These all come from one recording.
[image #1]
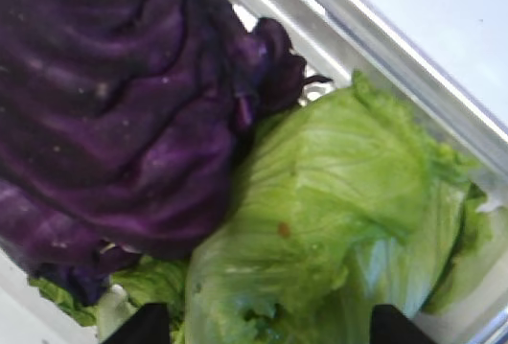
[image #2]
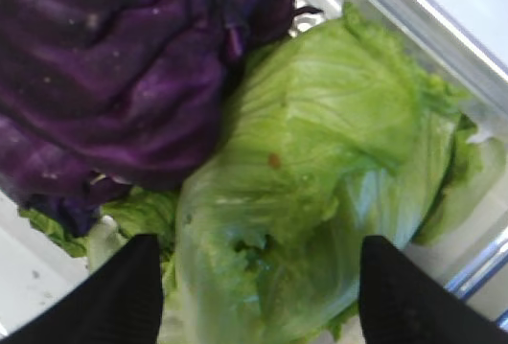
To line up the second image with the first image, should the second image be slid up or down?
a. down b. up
a
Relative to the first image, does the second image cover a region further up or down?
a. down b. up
a
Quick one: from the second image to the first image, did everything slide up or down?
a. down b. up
a
